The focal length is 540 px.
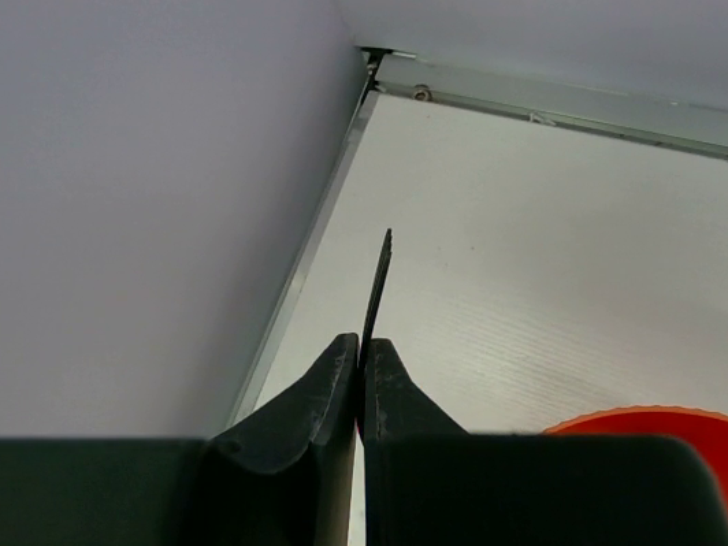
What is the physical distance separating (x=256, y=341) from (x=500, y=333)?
0.499ft

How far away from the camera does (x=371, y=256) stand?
309 millimetres

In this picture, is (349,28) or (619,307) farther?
(349,28)

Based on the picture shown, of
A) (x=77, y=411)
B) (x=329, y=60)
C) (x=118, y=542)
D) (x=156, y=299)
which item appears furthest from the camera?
(x=329, y=60)

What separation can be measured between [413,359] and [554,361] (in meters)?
0.072

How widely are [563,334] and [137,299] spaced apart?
0.209 meters

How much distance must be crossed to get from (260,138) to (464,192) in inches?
4.69

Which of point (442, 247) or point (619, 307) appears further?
point (442, 247)

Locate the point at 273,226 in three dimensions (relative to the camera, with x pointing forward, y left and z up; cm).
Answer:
(33.9, 5.7, 2.9)

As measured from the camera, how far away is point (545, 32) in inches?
11.11

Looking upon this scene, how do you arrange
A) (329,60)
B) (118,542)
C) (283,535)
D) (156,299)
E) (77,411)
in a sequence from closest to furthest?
(118,542) → (283,535) → (77,411) → (156,299) → (329,60)

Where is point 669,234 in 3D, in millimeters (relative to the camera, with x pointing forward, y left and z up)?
(265, -155, 20)

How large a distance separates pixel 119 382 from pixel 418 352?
0.149 metres

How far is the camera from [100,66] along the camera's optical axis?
0.681ft

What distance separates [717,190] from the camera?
264mm

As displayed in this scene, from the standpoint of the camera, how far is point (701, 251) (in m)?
0.257

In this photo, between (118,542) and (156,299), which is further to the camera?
(156,299)

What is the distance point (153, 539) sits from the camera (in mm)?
30

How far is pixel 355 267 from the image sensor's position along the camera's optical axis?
1.018 feet

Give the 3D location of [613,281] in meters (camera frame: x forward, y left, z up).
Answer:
(0.266, -0.127, -0.004)

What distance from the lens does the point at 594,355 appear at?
25.8cm

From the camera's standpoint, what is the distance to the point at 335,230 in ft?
1.047

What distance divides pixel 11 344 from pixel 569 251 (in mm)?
255
